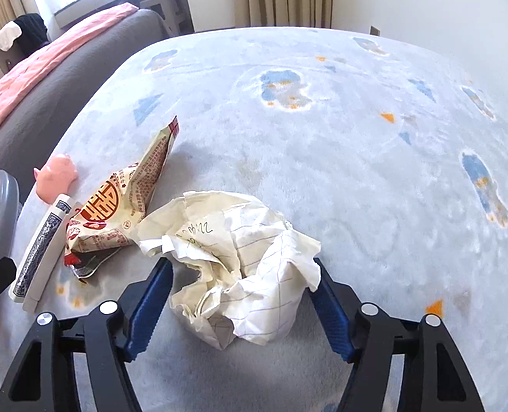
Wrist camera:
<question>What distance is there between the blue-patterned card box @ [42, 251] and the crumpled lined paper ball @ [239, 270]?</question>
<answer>6 inches.</answer>
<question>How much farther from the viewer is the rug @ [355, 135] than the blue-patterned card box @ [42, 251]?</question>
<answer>2 inches.</answer>
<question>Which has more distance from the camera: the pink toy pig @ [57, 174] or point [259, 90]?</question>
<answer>Point [259, 90].</answer>
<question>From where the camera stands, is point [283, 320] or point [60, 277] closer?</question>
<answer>Point [283, 320].</answer>
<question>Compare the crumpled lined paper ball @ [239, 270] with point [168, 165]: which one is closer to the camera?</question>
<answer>The crumpled lined paper ball @ [239, 270].</answer>
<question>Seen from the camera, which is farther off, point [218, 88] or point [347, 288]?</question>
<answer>Point [218, 88].</answer>
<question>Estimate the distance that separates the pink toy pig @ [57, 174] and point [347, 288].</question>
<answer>9 inches.</answer>
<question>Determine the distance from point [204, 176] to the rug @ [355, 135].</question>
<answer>5 inches.</answer>
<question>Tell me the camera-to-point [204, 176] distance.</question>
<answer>6 inches.</answer>
